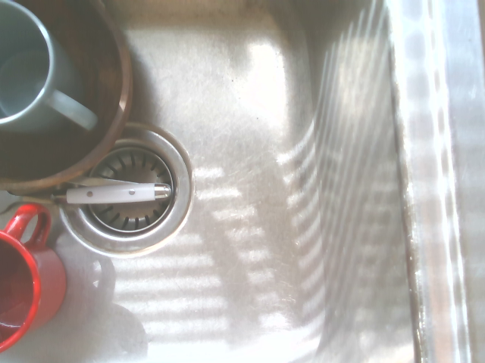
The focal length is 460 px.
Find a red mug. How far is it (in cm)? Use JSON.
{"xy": [45, 275], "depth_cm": 36.3}
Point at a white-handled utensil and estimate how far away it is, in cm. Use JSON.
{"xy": [114, 193], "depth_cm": 39.9}
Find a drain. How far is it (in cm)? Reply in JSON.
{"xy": [139, 219], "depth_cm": 41.7}
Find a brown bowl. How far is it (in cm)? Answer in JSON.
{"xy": [114, 90], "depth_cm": 38.9}
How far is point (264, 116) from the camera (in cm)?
42.1
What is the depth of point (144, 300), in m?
0.410
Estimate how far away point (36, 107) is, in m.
0.311
